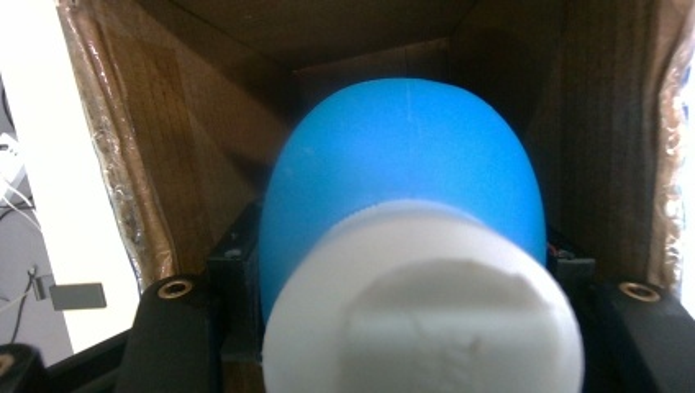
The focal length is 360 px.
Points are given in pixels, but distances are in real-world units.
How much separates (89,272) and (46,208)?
0.187 feet

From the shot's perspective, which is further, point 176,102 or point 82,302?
point 82,302

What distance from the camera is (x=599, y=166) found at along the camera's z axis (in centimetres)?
6.8

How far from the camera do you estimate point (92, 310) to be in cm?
27.9

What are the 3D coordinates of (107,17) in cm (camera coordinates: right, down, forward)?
(-4.4, -3.3, 6.4)

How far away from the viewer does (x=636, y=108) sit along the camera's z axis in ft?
0.200

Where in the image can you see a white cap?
(422, 302)

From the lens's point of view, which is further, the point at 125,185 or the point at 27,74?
the point at 27,74

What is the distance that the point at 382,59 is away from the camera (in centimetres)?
21.2

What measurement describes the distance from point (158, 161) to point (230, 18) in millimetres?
53

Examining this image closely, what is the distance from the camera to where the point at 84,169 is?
25.6cm

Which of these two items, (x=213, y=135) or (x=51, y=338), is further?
(x=51, y=338)

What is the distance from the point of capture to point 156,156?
74 millimetres

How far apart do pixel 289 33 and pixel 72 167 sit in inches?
8.82

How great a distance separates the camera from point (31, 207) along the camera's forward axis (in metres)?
0.271

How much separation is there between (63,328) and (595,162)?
0.385 m

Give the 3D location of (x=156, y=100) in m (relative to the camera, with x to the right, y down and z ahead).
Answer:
(-0.041, -0.021, 0.076)

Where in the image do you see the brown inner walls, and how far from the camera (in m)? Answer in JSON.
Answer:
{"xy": [176, 164], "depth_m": 0.081}

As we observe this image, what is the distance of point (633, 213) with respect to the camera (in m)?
0.060
